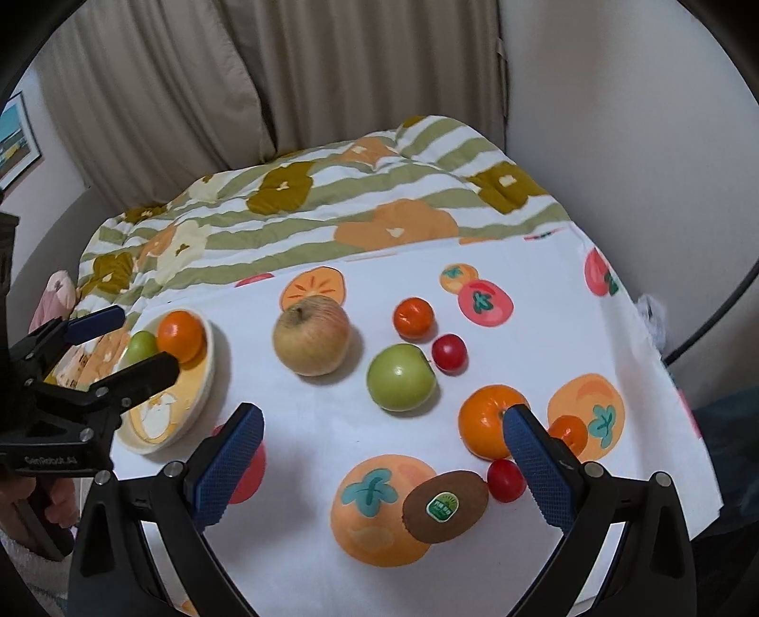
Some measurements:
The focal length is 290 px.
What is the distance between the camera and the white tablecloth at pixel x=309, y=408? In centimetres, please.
25.5 centimetres
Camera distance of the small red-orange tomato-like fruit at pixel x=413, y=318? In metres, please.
0.261 metres
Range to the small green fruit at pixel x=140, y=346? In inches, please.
10.7 inches
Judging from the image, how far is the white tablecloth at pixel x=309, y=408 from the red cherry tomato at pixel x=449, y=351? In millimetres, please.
137 millimetres
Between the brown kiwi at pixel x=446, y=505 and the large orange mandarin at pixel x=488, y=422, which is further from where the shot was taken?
the large orange mandarin
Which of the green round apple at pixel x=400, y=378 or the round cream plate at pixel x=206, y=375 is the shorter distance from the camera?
the green round apple
